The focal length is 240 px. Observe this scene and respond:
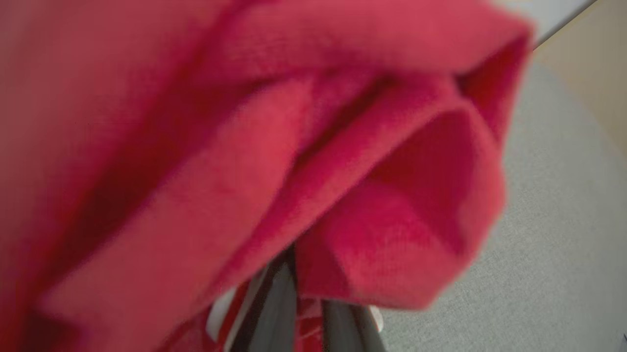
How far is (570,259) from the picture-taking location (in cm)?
18.1

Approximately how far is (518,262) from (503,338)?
5.5cm

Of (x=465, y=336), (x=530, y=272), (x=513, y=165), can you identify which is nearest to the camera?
(x=465, y=336)

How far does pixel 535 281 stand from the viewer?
164mm

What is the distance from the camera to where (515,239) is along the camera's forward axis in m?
0.172

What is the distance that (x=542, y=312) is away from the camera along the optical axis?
0.512ft

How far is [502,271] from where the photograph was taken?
0.523ft

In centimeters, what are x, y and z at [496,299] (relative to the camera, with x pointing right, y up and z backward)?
(12.0, -6.8, -15.1)

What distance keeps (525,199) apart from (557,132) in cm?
13.4

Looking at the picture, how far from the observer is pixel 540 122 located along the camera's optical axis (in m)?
0.247

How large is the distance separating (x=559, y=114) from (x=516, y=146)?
5.28 inches

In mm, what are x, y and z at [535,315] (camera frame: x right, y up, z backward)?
(152, -82, -154)

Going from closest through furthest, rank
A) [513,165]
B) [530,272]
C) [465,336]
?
[465,336]
[530,272]
[513,165]

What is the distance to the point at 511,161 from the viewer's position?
20.5 centimetres

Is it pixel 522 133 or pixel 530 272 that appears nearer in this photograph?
pixel 530 272

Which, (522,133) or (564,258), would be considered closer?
(564,258)

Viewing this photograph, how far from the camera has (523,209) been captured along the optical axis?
0.610 feet

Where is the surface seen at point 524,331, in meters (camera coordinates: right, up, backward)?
(0.139, -0.089, -0.148)

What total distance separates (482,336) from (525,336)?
0.121 ft

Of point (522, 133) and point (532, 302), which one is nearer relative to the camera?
point (532, 302)

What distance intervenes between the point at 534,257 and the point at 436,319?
10.4cm

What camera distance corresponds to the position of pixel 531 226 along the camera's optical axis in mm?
181

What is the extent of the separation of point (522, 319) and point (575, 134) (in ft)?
0.829
